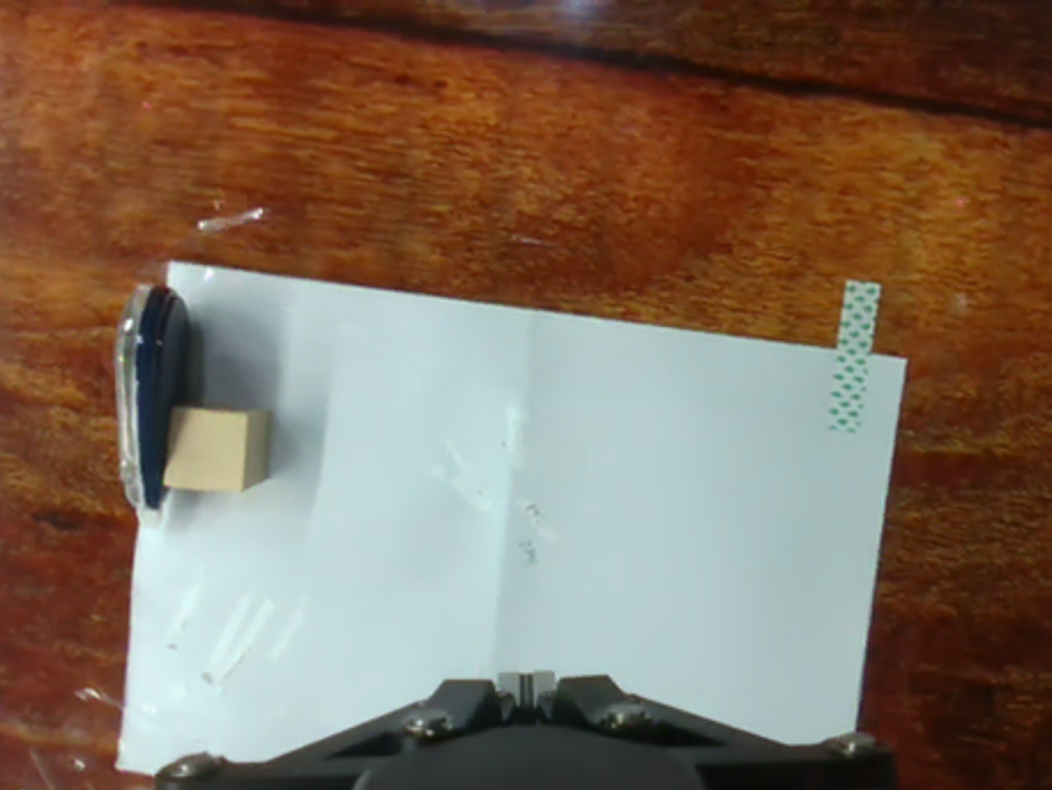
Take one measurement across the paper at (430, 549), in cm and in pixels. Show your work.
Real size ≈ 28.9 cm
Endpoints: (164, 517), (868, 603)
Size in the image = √((868 - 164)² + (603 - 517)²) = 709 px
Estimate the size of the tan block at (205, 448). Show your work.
Real size ≈ 3.7 cm
Endpoints: (169, 447), (268, 452)
Size in the image = √((268 - 169)² + (452 - 447)²) = 99 px
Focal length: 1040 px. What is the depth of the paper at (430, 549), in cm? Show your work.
Distance = focal length · real size / size in the image = 1040 · 28.9 / 709 = 42.4 cm
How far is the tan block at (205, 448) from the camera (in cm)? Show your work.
Distance = focal length · real size / size in the image = 1040 · 3.7 / 99 = 38.9 cm
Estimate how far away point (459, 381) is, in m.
0.42
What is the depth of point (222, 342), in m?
0.42
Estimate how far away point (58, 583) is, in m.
0.43
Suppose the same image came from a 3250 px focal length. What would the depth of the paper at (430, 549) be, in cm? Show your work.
Distance = focal length · real size / size in the image = 3250 · 28.9 / 709 = 132.5 cm
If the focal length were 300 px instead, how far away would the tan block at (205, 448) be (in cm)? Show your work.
Distance = focal length · real size / size in the image = 300 · 3.7 / 99 = 11.2 cm
